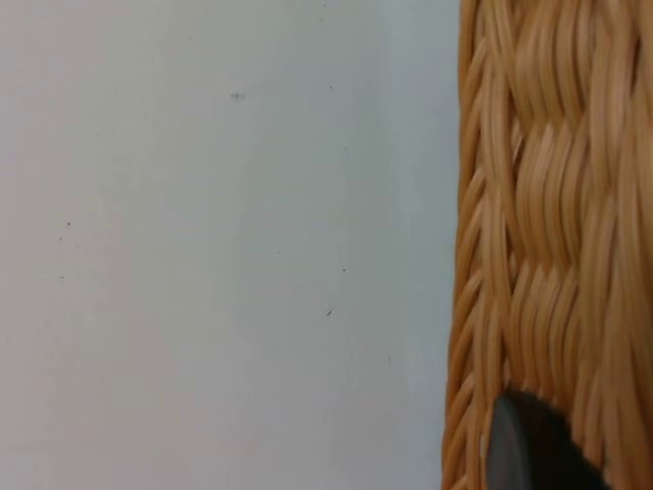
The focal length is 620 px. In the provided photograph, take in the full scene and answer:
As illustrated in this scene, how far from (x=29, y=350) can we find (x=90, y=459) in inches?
2.17

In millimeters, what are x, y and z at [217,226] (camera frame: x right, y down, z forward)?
(-55, -15, 304)

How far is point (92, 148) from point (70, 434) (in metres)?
0.12

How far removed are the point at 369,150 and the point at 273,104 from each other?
60 millimetres

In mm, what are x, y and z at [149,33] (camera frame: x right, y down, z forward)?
(-83, -102, 289)

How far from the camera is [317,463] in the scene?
0.33m

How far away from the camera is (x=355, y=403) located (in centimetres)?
34.4

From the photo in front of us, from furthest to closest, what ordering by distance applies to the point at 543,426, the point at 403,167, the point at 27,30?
the point at 403,167, the point at 27,30, the point at 543,426

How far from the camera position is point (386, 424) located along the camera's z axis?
1.160 ft

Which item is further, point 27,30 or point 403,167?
point 403,167

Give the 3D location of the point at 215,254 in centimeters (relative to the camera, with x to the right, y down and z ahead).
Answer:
(-5.6, -0.1, 30.3)

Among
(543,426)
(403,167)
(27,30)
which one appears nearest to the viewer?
(543,426)

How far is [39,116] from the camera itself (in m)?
0.27

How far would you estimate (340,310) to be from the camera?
13.26 inches

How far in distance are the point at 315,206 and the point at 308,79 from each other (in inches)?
2.62

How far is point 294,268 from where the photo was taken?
0.32 meters

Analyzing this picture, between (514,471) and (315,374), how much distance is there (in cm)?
23.7

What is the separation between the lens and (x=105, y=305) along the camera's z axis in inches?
10.98

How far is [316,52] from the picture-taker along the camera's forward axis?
0.33m

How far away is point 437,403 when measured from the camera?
372 millimetres

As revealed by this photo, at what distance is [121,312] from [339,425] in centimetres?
13.1

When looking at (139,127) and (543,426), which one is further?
(139,127)

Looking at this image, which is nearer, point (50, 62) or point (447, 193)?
point (50, 62)
